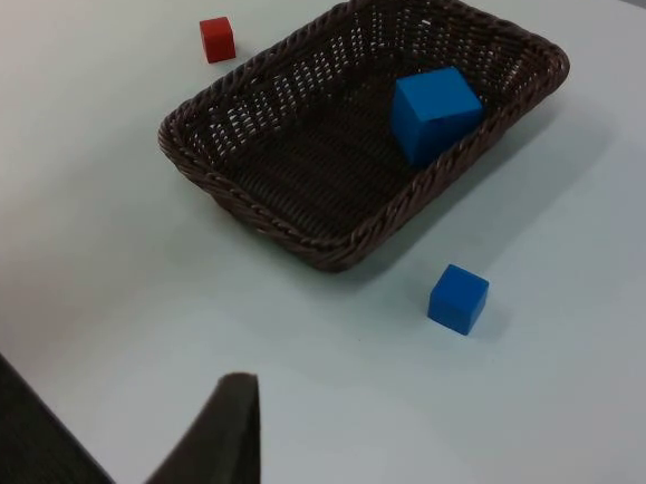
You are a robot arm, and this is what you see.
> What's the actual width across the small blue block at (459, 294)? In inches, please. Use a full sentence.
The true width of the small blue block at (459, 294) is 1.3 in.
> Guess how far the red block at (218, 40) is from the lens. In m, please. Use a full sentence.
The depth of the red block at (218, 40) is 0.663 m.
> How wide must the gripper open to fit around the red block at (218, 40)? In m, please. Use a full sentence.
The span of the red block at (218, 40) from edge to edge is 0.028 m.
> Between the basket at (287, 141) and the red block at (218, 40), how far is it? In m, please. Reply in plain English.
Straight-line distance, the red block at (218, 40) to the basket at (287, 141): 0.155 m.
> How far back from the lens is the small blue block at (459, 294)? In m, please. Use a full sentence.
From where the picture was taken, the small blue block at (459, 294) is about 0.443 m away.
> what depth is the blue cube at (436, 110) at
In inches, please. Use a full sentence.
The depth of the blue cube at (436, 110) is 20.1 in.
